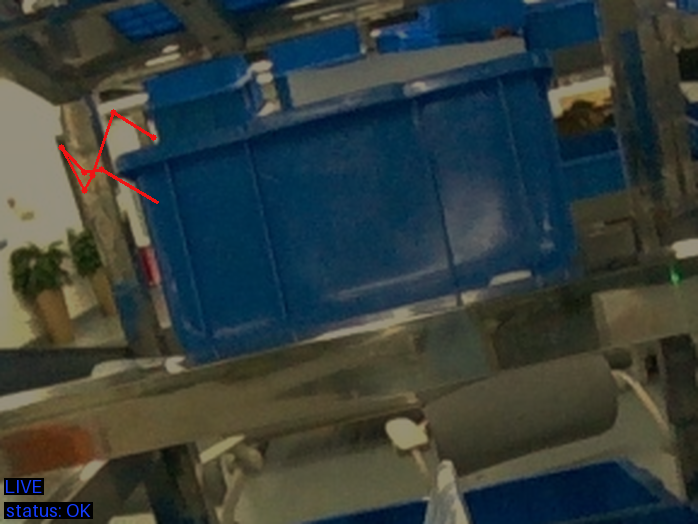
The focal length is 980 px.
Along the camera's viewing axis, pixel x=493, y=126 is 752mm out.
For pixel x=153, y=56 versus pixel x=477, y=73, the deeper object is pixel x=153, y=56.
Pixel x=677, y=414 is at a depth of 1134mm.
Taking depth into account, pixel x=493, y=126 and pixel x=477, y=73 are 41mm apart.
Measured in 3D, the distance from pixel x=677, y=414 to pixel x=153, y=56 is 732mm.
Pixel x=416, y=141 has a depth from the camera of 760mm.
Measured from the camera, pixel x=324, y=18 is 1139mm away.
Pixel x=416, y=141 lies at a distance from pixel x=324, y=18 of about 426mm.
